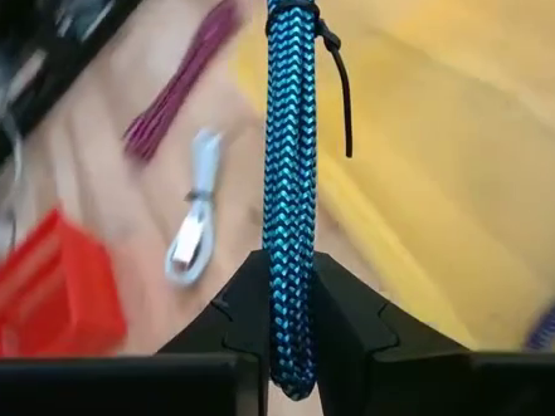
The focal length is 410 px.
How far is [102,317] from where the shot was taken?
0.915 ft

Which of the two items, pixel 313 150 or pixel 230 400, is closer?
pixel 230 400

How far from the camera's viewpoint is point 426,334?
65 millimetres

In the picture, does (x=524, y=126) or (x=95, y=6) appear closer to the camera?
(x=524, y=126)

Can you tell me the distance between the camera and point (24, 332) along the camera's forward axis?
1.198 feet

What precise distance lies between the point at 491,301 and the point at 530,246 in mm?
29

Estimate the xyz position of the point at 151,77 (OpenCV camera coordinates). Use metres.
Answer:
(-0.129, -0.134, 0.410)

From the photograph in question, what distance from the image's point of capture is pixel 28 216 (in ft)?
1.476

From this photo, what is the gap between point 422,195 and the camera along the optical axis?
219mm

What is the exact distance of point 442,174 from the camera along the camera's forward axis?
0.217 m

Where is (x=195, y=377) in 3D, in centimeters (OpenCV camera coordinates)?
(-0.7, 1.4, 3.4)

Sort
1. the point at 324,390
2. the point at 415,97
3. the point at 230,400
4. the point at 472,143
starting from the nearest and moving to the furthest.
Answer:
the point at 230,400, the point at 324,390, the point at 472,143, the point at 415,97

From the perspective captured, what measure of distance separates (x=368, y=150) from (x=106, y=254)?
23.1cm

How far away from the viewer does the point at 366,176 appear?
240 mm

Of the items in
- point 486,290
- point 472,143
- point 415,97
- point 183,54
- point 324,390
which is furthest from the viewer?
point 183,54

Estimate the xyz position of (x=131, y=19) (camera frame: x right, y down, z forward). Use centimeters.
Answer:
(-17.7, -22.9, 48.3)

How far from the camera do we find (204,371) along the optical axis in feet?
0.113

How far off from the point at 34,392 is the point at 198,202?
258mm

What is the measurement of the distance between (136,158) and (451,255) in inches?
11.09

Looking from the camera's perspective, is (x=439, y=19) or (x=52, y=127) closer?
(x=439, y=19)

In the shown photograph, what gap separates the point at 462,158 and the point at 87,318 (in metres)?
0.246

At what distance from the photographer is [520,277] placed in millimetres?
183

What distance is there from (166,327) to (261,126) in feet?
0.521
